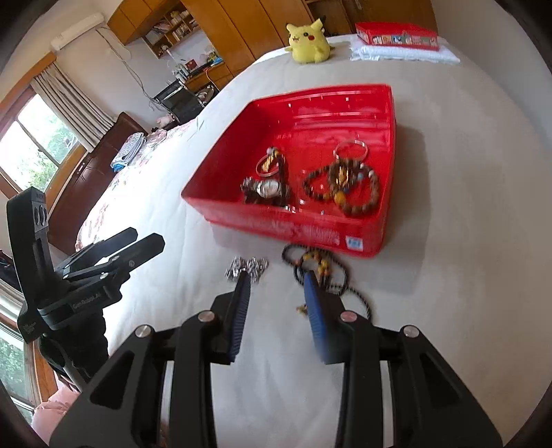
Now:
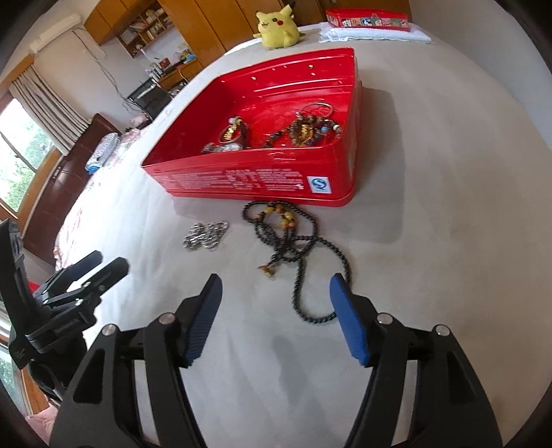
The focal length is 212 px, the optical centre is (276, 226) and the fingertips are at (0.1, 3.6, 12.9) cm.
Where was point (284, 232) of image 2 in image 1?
[320, 278]
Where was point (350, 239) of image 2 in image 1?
[376, 290]
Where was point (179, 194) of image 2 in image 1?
[219, 224]
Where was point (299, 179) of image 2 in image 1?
[337, 235]
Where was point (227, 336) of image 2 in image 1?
[264, 363]
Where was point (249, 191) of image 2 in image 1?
[288, 234]
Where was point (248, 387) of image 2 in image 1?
[280, 403]
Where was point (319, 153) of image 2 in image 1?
[357, 219]
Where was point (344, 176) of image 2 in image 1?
[376, 237]
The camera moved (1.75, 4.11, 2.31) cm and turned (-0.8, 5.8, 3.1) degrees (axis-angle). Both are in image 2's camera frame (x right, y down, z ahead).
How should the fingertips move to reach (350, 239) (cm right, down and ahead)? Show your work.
Match in image 1: (376, 290)
Lens distortion: too large to triangulate
Depth by eye ≈ 15.7 cm
Right of the camera ≈ 5.7 cm
Down from the camera ≈ 1.1 cm
Offset = (right, down, depth) - fingertips = (5.7, 1.1, 15.7) - (0.1, 3.6, 12.9) = (5.6, -2.5, 2.8) cm
Would closing now pinch that exact spot? no
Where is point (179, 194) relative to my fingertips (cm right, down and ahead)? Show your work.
Match in image 1: (219, 224)
Lens distortion: too large to triangulate
Depth by eye ≈ 25.5 cm
Right of the camera ≈ -12.7 cm
Down from the camera ≈ -4.2 cm
Offset = (right, down, depth) - fingertips = (-12.7, -4.2, 25.5) - (0.1, 3.6, 12.9) = (-12.8, -7.8, 12.6) cm
Would closing now pinch that exact spot? no
